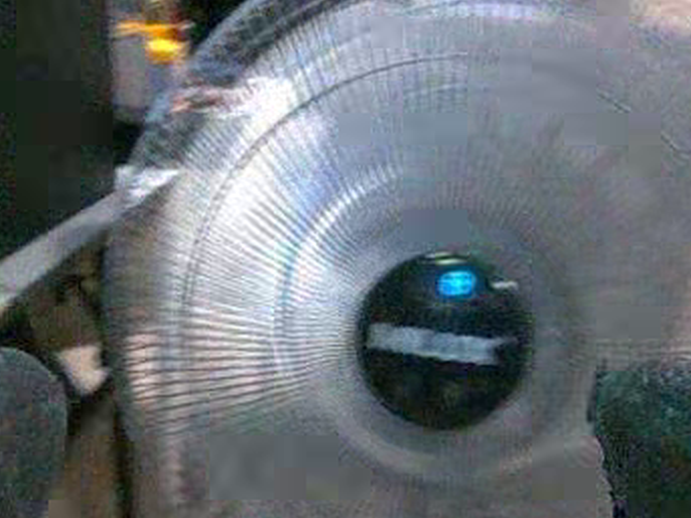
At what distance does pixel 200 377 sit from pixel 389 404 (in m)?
0.11

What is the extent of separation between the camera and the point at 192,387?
0.45m

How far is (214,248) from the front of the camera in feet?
1.42

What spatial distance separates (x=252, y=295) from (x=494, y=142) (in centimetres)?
14.2

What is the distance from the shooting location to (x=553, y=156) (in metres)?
0.39

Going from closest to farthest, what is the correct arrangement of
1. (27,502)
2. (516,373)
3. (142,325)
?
1. (27,502)
2. (516,373)
3. (142,325)

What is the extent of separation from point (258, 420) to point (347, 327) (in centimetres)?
8.2

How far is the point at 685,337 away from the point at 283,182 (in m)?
0.20

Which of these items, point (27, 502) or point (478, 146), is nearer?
point (27, 502)

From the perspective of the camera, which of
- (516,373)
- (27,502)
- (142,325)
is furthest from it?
(142,325)

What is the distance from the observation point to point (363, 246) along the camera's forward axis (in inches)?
15.80

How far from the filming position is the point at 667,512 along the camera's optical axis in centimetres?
8.5

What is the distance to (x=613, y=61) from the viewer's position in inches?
15.32

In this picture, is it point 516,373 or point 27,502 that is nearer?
point 27,502

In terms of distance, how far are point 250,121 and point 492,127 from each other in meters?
0.12

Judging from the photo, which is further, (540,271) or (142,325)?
(142,325)

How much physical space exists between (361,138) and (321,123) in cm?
2.3

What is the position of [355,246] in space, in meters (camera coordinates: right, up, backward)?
(0.005, 0.005, -0.403)

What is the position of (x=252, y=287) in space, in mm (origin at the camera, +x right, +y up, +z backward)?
(-49, -16, -427)

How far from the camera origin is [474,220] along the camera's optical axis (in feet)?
1.26

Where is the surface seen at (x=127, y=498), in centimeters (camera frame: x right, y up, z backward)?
(-22.4, -24.8, -81.1)

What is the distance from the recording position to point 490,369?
1.225 feet

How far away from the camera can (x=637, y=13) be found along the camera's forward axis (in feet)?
1.28
